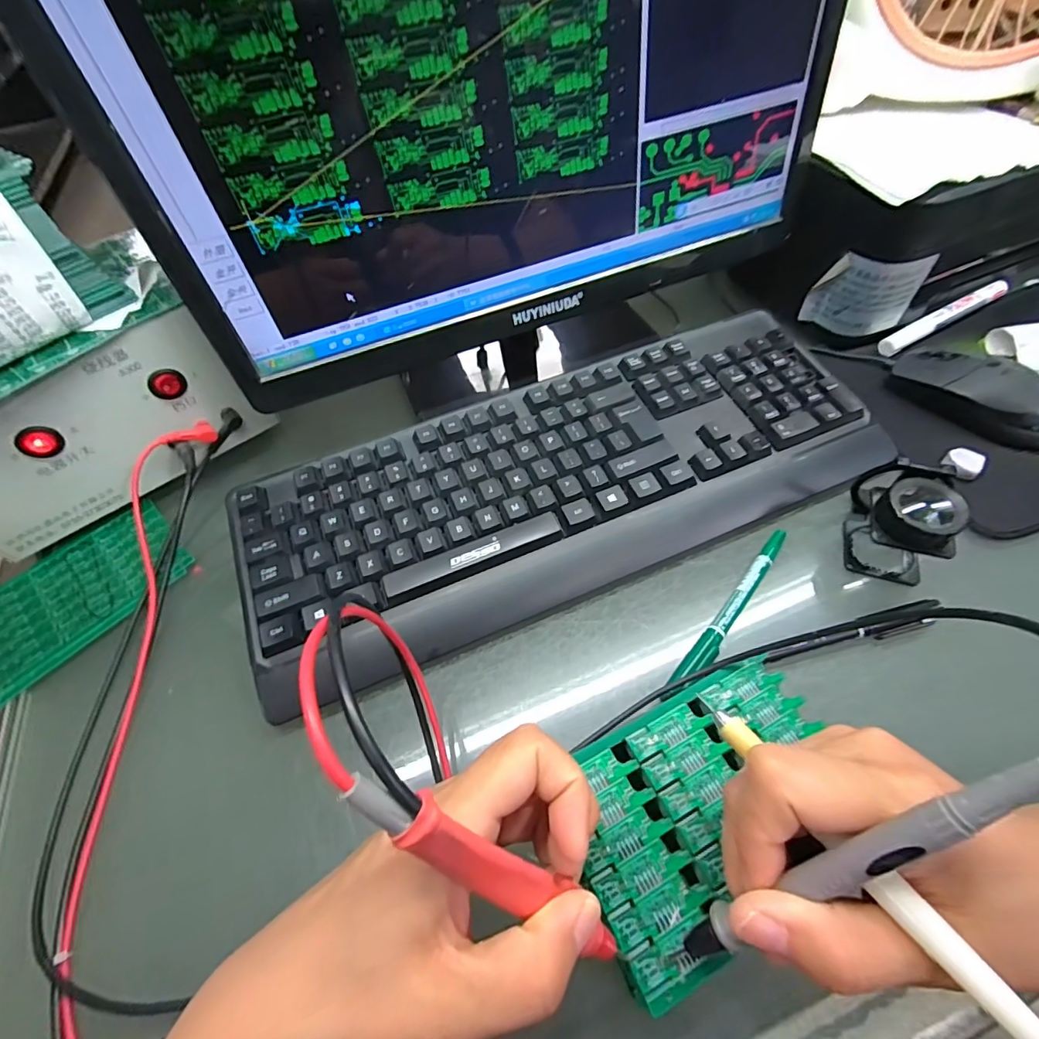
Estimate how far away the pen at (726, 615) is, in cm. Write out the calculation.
Edges: (782, 530), (671, 685)
Actual span across the view ≈ 11.3 cm
Apparent span = √((782 − 671)² + (685 − 530)²) = 191 px
Focal length ≈ 480 px
Distance from the camera = focal length × actual span / apparent span = 480 × 11.3 / 191 = 28.4 cm
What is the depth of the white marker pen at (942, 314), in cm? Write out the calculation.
Edges: (878, 353), (1007, 282)
Actual span across the view ≈ 12.6 cm
Apparent span = √((1007 − 878)² + (353 − 282)²) = 147 px
Distance from the camera = focal length × actual span / apparent span = 480 × 12.6 / 147 = 41.1 cm
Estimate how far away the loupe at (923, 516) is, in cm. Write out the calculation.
Edges: (843, 521), (970, 521)
Actual span across the view ≈ 7.5 cm
Apparent span = 970 − 843 = 127 px
Distance from the camera = focal length × actual span / apparent span = 480 × 7.5 / 127 = 28.3 cm
